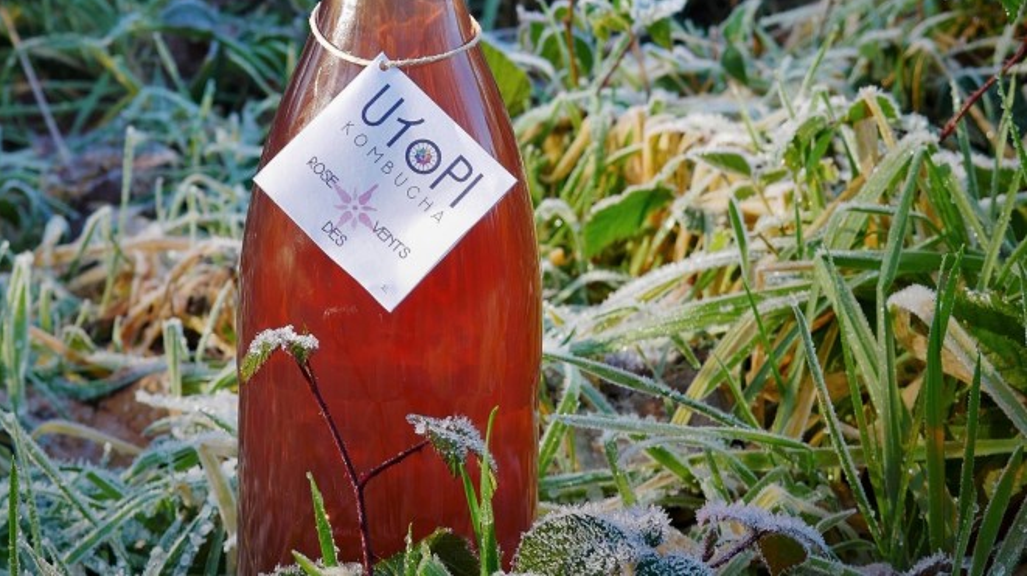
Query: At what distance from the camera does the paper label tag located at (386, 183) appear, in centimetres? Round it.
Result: approximately 58 cm
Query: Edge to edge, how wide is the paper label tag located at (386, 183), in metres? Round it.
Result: approximately 0.05 m
